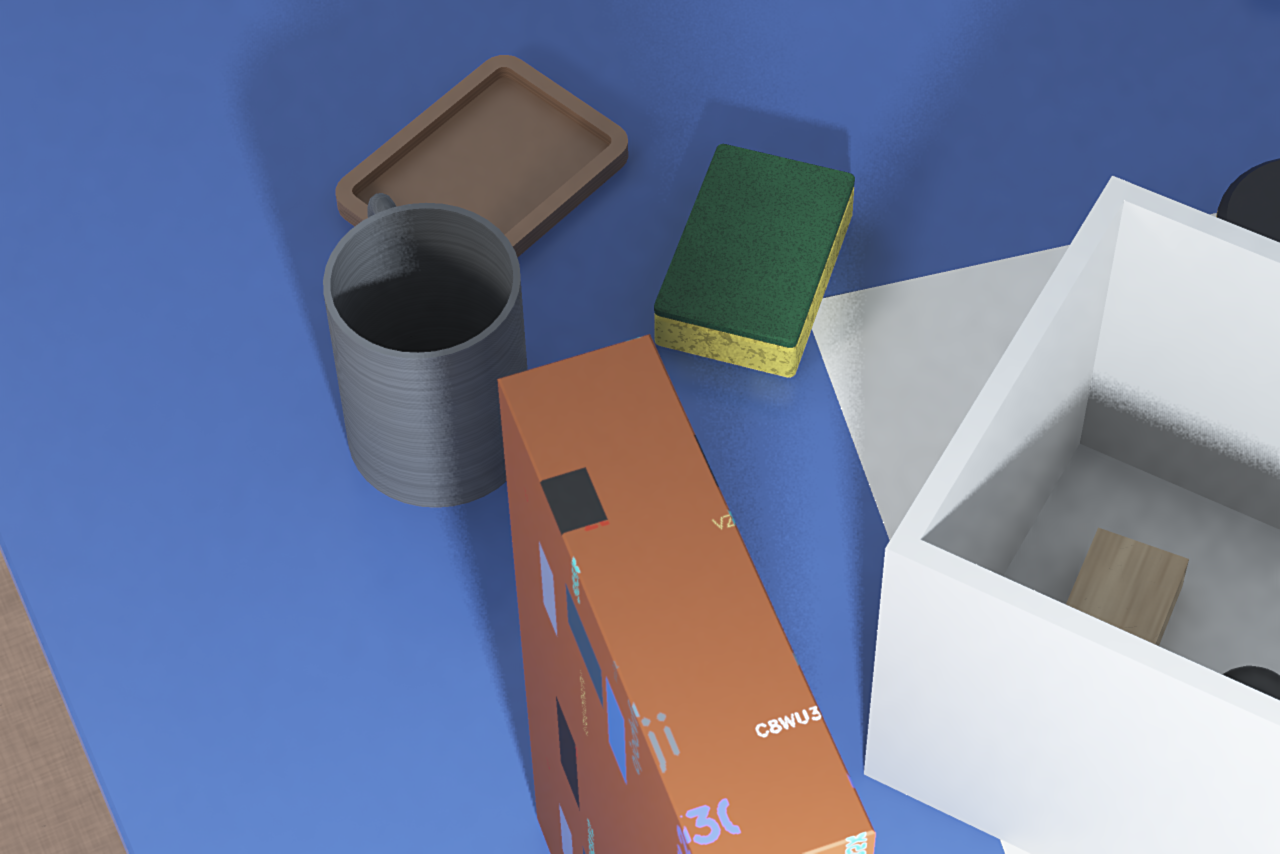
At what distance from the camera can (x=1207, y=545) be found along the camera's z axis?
50.63 inches

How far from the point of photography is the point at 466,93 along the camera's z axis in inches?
56.35

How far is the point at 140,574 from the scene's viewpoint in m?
1.29

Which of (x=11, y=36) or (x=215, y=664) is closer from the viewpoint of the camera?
(x=215, y=664)

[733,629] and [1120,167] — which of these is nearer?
[733,629]

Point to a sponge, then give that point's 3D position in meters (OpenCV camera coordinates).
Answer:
(754, 260), at (0.051, -0.075, 1.347)

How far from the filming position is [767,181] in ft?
4.51

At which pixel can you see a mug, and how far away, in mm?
(419, 305), 1317 mm

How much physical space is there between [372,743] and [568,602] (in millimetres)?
300

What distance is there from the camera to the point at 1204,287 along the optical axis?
119.6cm

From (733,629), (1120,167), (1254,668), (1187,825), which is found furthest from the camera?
(1120,167)

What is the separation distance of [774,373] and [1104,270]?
0.19 metres

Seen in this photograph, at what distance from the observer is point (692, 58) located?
1456 mm

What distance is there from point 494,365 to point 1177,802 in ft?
1.09

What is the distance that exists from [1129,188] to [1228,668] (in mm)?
212

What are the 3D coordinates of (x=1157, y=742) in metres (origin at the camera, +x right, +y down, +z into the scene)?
(0.188, 0.115, 1.094)

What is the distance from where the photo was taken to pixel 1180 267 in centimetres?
119.4

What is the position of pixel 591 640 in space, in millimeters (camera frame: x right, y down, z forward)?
(-15, 67, 940)

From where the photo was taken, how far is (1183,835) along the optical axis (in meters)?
1.13
